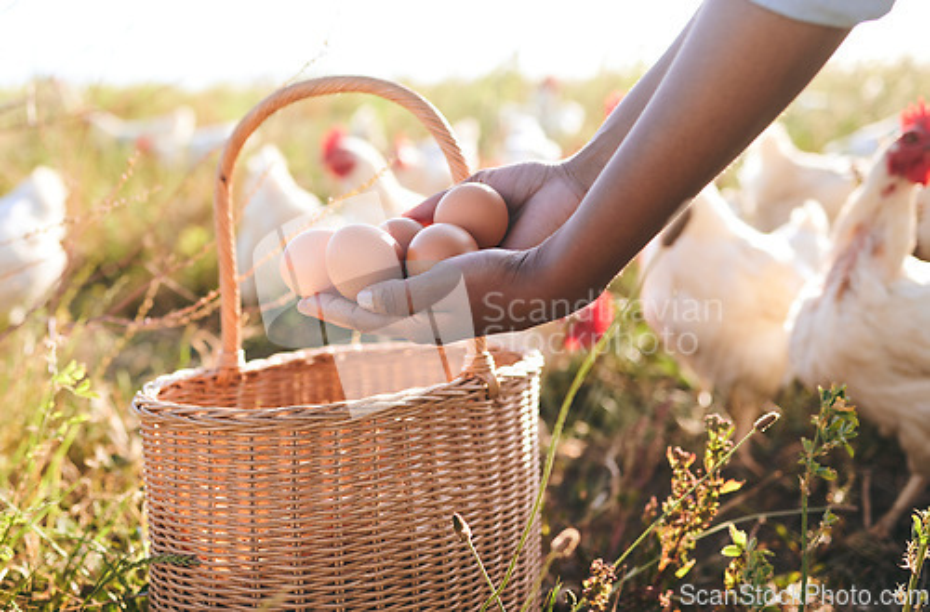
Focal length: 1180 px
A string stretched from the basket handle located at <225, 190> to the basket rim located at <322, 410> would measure 0.198 metres.
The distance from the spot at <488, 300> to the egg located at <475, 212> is 0.145 metres.
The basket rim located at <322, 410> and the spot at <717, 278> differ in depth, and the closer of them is the basket rim located at <322, 410>.
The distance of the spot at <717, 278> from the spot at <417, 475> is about 0.509 metres.
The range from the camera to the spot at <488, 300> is 0.685 metres.
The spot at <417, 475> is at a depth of 0.780 metres.
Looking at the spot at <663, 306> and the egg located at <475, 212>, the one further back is the spot at <663, 306>.
